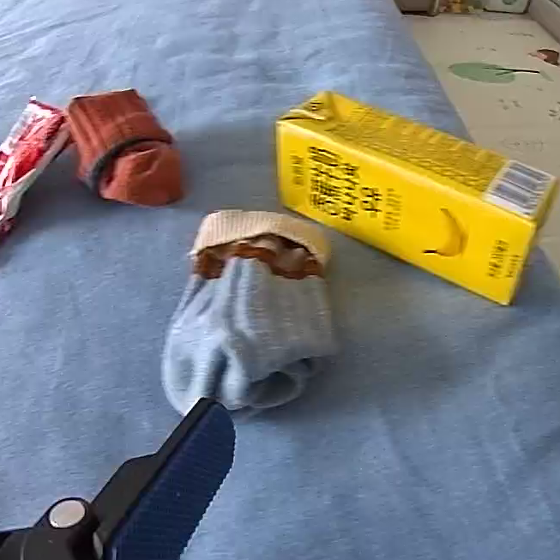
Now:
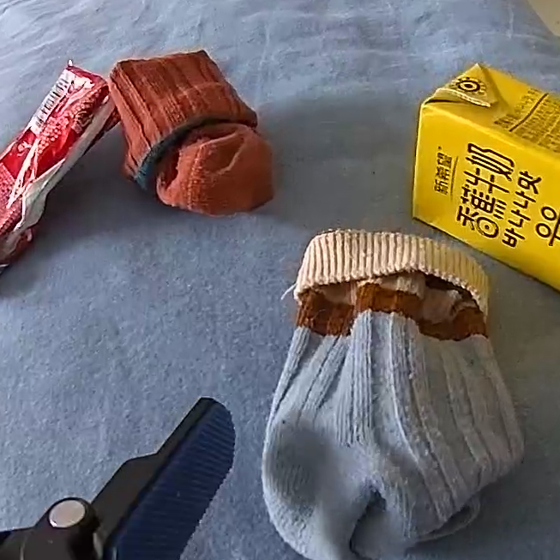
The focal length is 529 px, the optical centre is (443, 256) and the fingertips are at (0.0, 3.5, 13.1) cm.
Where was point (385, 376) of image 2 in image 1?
[239, 293]
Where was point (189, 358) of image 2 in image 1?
[121, 301]
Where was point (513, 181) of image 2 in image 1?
[341, 171]
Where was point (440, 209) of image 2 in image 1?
[299, 198]
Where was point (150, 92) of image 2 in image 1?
[96, 119]
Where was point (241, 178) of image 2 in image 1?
[160, 180]
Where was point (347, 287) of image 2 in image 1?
[227, 248]
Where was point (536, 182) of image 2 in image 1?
[355, 169]
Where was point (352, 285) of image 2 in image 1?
[230, 245]
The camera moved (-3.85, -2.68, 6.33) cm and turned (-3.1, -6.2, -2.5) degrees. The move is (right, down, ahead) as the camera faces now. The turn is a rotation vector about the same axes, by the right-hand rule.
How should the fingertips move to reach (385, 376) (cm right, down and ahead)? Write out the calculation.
Match in image 1: (239, 293)
Lens distortion: significant, but it mostly cancels in the depth
Corrected for the turn = (239, 293) rotated by (3.1, 6.2, 2.5) degrees = (302, 256)
Parallax in y = 256 - 376 = -120 px
Pixels from centre = 256 - 256 = 0 px
Depth = (focal length * move down - pixels from centre * move ahead) / parallax = (529 * (-2.68) - 0 * 6.33) / (-120) = (-1417.72 - 0) / (-120) = -1417.72 / (-120) = 11.8 cm
Right of the camera = (x - centre x) * depth / focal length = (385 - 443) * 11.8 / 529 = -1.3 cm
Down from the camera = (y - centre y) * depth / focal length = (376 - 256) * 11.8 / 529 = 2.7 cm
Offset = (right, down, depth) - fingertips = (-1.3, 2.7, 11.8) - (0.0, 3.5, 13.1) = (-1.3, -0.8, -1.3) cm
Between the fingers? maybe
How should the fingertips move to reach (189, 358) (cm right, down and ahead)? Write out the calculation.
Match in image 1: (121, 301)
Lens distortion: significant, but it mostly cancels in the depth
Corrected for the turn = (121, 301) rotated by (3.1, 6.2, 2.5) degrees = (195, 258)
Parallax in y = 258 - 358 = -100 px
Pixels from centre = 258 - 256 = 2 px
Depth = (focal length * move down - pixels from centre * move ahead) / parallax = (529 * (-2.68) - 2 * 6.33) / (-100) = (-1417.72 - 12.66) / (-100) = -1430.38 / (-100) = 14.3 cm
Right of the camera ≈ -7.6 cm
Down from the camera ≈ 3.1 cm
Offset = (right, down, depth) - fingertips = (-7.6, 3.1, 14.3) - (0.0, 3.5, 13.1) = (-7.6, -0.4, 1.2) cm
Between the fingers? no
